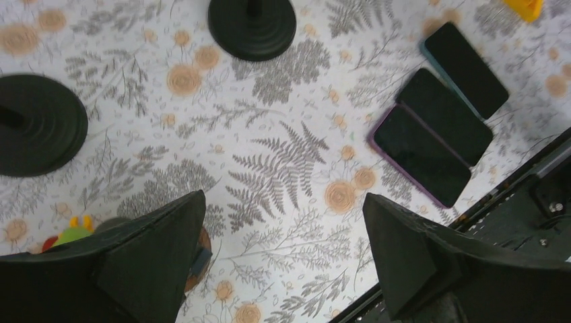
[request] Before I go further, how long is the dark phone at (425,95)?
[reply] 15 cm
[request] Quick one: depth of the phone stand at (252,25)?
[reply] 36 cm
